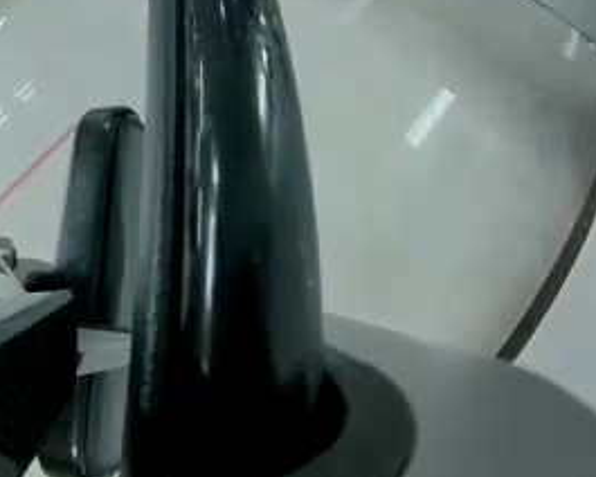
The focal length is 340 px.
**Depth estimate for the seat at 93,230, please. I need it in metres. Number only.**
0.258

**camera to pixel 428,111 distance pls
I need it in metres. Number only.**
1.037

**What's the range from the camera to pixel 140,61? I need it in metres. Number only.**
1.037

**What's the z-distance of pixel 396,46 from the camera? I need it in metres. Number only.**
1.062

**Could you tell me how far apart the seat at 93,230 and pixel 104,334 really are? I need it in metres. Number only.**
0.088

